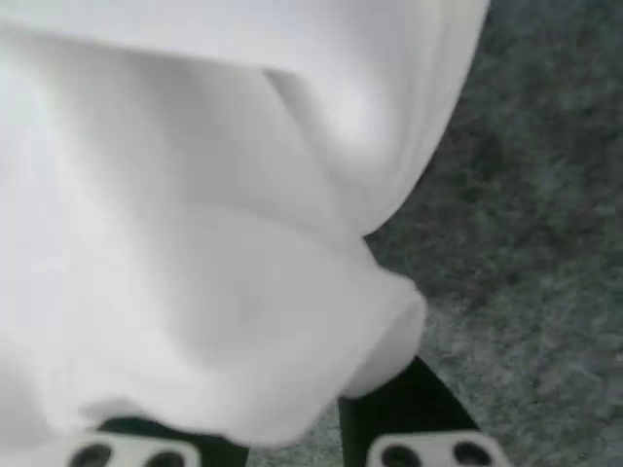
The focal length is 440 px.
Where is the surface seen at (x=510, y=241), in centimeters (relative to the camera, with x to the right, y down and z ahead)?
(5.0, 0.2, 11.5)

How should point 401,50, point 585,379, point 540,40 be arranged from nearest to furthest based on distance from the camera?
point 540,40, point 401,50, point 585,379

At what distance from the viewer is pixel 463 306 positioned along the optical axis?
0.126 m

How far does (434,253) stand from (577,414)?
8.3 cm

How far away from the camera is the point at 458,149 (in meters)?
0.104

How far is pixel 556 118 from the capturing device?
0.099 metres

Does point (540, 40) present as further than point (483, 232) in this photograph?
No

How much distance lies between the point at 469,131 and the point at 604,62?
0.098 feet

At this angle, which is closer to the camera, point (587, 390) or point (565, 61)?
point (565, 61)

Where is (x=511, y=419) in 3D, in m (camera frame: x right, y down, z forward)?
(0.064, 0.063, 0.148)

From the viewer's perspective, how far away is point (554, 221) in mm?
112

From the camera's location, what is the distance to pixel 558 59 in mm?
93

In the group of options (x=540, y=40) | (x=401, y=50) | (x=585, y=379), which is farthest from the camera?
(x=585, y=379)

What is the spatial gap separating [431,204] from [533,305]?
45 mm

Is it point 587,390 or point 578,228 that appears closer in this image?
point 578,228

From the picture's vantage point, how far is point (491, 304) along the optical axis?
12.5 centimetres

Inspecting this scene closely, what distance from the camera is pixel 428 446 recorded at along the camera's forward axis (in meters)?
0.097

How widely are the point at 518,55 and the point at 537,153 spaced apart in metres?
0.023

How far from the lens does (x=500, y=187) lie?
0.355 feet

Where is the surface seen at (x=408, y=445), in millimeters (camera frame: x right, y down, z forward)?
(19, 46, 97)

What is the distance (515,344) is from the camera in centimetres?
13.2

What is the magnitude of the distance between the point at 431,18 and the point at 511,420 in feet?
0.421
